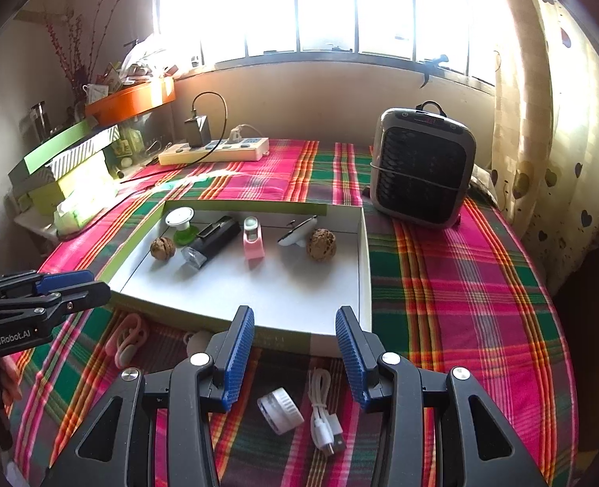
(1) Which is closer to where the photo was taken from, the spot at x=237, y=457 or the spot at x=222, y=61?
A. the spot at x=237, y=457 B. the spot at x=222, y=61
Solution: A. the spot at x=237, y=457
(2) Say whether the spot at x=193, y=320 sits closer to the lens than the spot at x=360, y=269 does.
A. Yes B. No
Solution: A. Yes
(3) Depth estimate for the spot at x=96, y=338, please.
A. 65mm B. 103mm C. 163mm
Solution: C. 163mm
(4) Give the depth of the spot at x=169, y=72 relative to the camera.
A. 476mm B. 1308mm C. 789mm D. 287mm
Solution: A. 476mm
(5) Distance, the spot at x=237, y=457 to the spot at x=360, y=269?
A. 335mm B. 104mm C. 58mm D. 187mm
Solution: D. 187mm
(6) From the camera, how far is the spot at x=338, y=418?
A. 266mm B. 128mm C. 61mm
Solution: B. 128mm
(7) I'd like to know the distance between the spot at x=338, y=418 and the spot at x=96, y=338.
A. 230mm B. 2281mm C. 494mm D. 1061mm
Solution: A. 230mm
